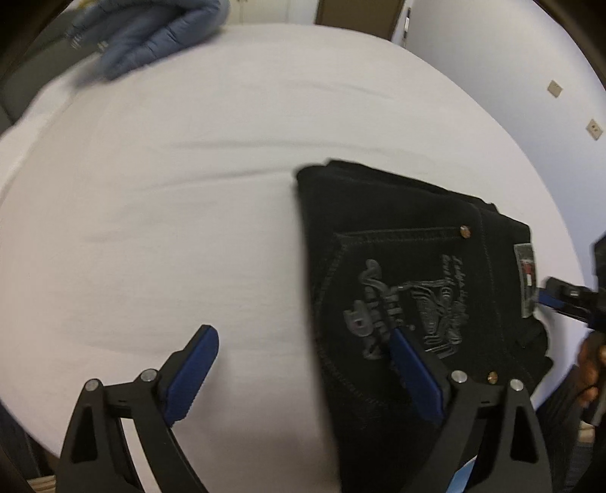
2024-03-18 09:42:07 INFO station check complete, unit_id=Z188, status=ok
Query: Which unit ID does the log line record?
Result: The log line records the unit ID Z188.
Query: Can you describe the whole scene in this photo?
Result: A wide white surface like a bed fills most of the view, with a dark folded garment lying on it and a bundle of blue-grey fabric at the far end. Two dark gripper fingers with blue pads reach in from the bottom, and another dark device and part of a hand show at the right edge. A pale wall with two small plates on it is in the background.
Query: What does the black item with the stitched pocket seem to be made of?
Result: It seems to be made of denim or a similar sturdy cloth.
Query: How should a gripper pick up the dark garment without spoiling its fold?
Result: Pinch the folded layers together and lift slowly.
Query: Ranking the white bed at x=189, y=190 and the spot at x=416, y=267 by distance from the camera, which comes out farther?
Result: The white bed at x=189, y=190.
